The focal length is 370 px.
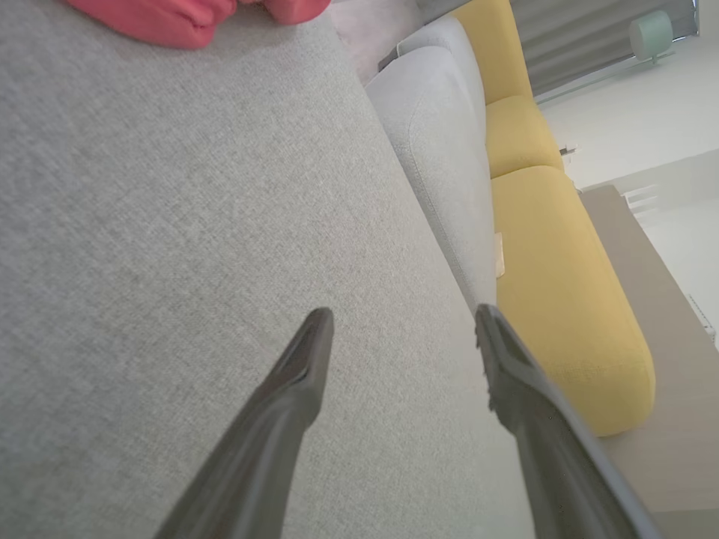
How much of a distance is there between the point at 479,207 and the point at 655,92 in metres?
2.423

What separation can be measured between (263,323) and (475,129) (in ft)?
4.067

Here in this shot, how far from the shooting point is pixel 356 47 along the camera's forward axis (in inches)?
59.55

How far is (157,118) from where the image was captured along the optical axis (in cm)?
15.2

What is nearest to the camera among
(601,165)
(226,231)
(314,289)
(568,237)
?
(226,231)

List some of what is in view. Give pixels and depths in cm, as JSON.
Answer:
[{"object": "garment", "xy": [171, 19], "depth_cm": 15.0}]

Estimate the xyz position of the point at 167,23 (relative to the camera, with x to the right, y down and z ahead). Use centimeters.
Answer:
(-7.4, -9.5, 15.0)

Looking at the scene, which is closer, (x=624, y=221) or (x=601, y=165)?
(x=624, y=221)

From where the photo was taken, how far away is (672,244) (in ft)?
5.162

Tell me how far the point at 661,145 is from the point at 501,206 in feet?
3.775

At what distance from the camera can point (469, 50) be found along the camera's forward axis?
2.226m

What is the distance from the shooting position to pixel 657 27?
2.336 metres

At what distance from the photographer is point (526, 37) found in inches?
121.90

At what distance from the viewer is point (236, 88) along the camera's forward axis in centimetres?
19.3

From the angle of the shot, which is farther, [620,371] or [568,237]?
[568,237]

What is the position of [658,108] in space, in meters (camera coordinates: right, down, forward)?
(1.877, -1.028, 2.084)

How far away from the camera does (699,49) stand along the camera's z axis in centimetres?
249.7

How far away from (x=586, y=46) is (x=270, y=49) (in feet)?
12.769
